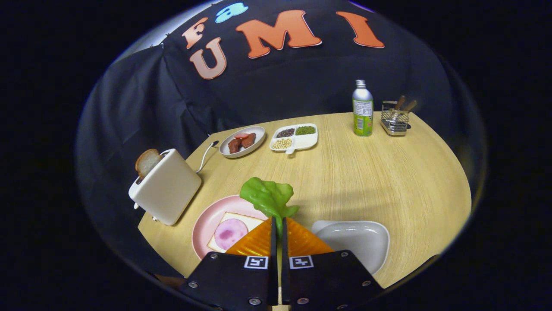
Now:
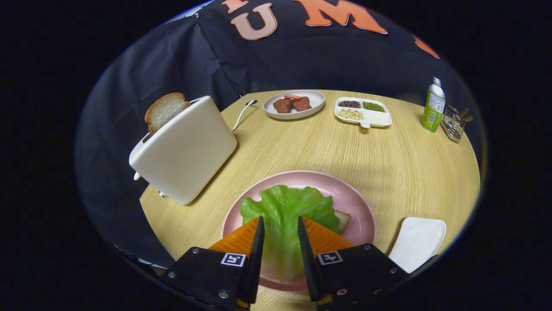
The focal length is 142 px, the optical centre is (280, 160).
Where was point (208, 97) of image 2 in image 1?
[174, 150]
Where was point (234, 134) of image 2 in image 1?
[199, 174]
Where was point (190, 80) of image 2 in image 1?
[162, 123]
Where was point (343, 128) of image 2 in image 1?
[275, 157]
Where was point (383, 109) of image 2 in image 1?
[313, 130]
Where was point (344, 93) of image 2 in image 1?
[285, 122]
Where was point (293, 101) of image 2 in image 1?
[242, 140]
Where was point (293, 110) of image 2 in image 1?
[241, 148]
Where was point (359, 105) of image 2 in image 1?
[293, 132]
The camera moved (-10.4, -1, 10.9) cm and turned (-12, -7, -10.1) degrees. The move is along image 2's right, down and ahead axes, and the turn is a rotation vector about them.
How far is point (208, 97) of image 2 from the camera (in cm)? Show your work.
Same point in image 1: (174, 150)
Lens distortion: too large to triangulate
Depth by eye: about 23.4 cm
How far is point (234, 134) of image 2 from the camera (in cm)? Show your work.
Same point in image 1: (199, 174)
Lens distortion: too large to triangulate
Depth by eye: about 41.5 cm
